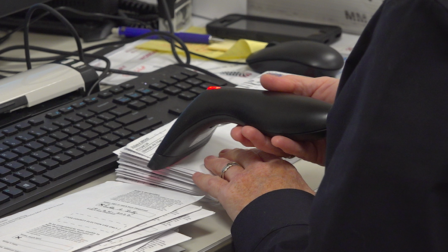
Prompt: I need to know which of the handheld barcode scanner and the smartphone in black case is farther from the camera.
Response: The smartphone in black case

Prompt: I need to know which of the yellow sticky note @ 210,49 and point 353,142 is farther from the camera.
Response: The yellow sticky note @ 210,49

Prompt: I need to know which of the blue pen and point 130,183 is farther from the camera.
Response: The blue pen

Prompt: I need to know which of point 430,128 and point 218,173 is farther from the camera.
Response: Point 218,173

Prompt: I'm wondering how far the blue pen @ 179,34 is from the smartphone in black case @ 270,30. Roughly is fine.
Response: 4 in

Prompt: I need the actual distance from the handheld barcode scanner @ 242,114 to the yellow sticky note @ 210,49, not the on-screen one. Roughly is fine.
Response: 11 in

